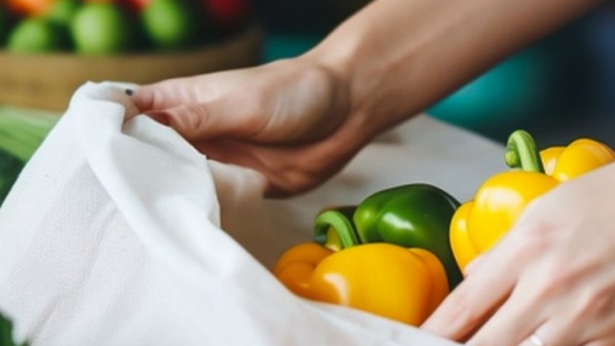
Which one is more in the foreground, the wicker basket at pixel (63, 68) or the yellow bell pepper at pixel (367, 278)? the yellow bell pepper
